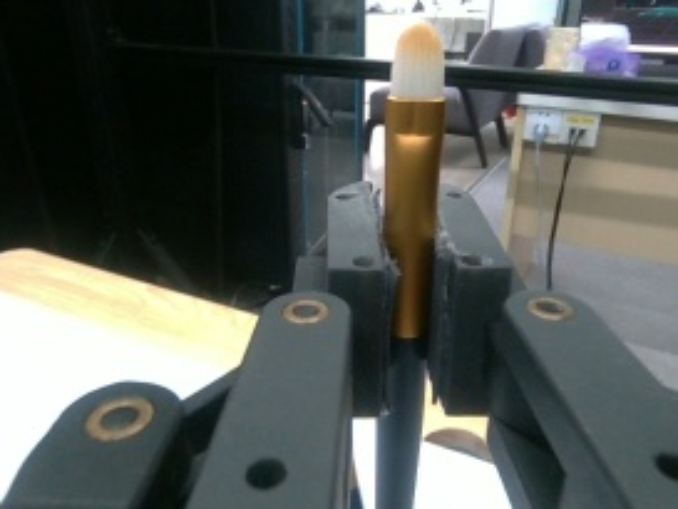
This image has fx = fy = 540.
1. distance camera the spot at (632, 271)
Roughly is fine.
79 in
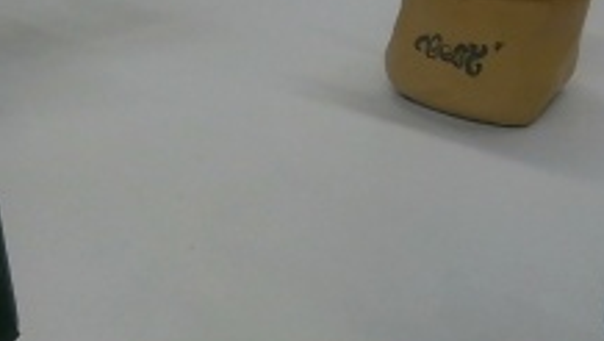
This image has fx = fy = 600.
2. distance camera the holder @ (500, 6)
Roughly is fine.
10 in
